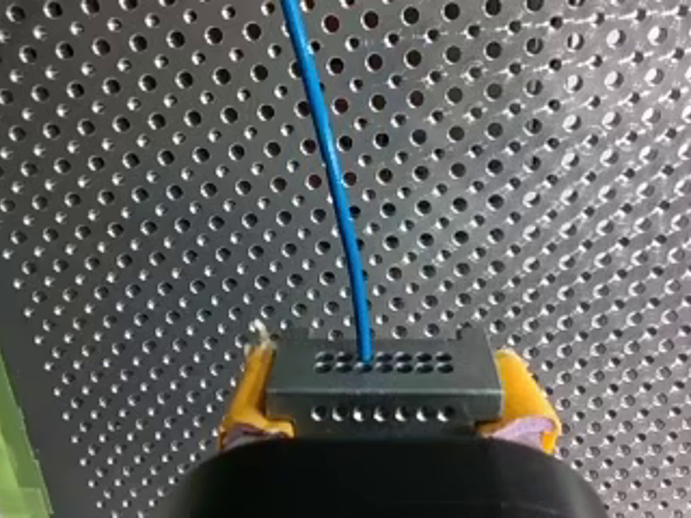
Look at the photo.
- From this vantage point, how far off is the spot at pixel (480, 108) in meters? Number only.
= 0.343
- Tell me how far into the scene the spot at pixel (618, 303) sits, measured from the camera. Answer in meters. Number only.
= 0.383
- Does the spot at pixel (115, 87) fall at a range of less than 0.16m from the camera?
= no
